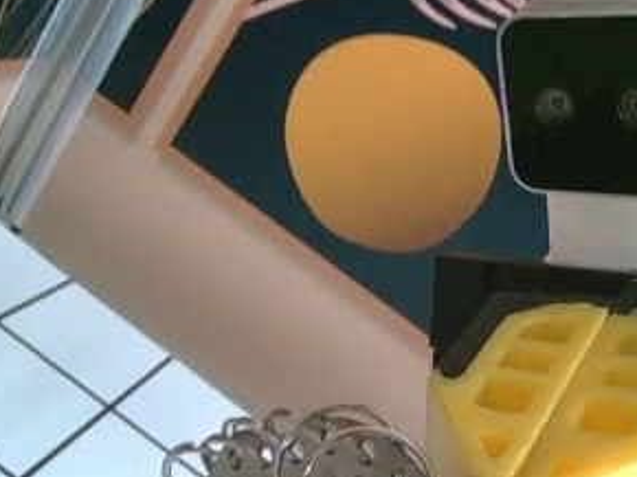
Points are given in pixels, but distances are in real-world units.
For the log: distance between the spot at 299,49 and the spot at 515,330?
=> 56.3cm.
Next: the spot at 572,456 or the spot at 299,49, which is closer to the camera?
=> The spot at 572,456.
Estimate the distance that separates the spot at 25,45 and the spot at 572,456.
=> 66.7cm.
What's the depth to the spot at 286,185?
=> 73.9cm.
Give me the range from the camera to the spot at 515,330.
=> 17.1cm.
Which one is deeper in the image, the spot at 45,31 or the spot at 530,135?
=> The spot at 45,31.
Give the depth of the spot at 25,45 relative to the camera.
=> 71.5cm.
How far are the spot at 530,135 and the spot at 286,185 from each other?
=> 55.0cm.
